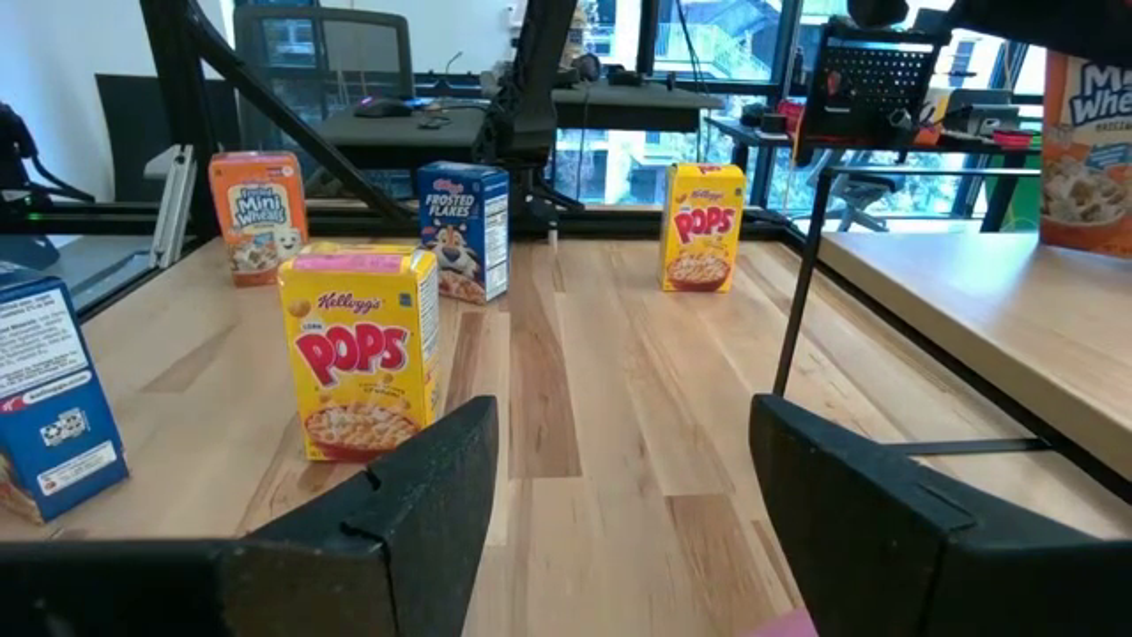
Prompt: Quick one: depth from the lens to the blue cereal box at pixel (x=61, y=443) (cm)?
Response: 28.6

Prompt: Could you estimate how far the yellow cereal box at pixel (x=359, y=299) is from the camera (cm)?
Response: 29.9

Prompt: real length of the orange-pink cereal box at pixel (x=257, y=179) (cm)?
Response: 12.5

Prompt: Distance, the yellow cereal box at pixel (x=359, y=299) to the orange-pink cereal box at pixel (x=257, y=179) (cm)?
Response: 32.4

